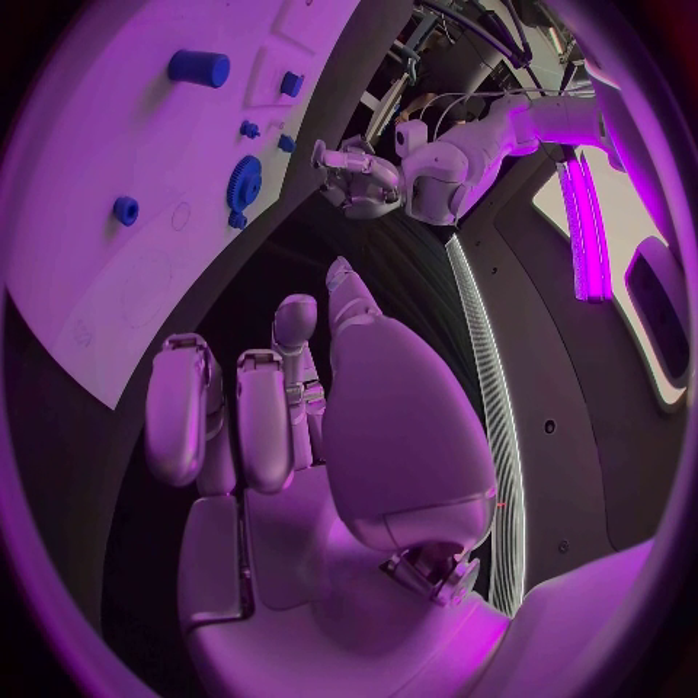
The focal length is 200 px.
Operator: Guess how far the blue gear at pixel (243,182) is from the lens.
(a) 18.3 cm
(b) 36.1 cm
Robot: a
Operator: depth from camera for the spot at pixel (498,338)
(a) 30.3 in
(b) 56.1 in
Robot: b
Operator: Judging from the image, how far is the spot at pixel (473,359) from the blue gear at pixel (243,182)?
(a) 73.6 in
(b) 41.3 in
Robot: a
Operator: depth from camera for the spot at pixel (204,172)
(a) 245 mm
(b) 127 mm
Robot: b
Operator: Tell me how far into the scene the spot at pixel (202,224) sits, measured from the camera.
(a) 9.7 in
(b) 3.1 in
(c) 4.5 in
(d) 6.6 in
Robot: d
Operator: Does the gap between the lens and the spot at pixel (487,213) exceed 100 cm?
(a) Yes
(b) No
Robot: a
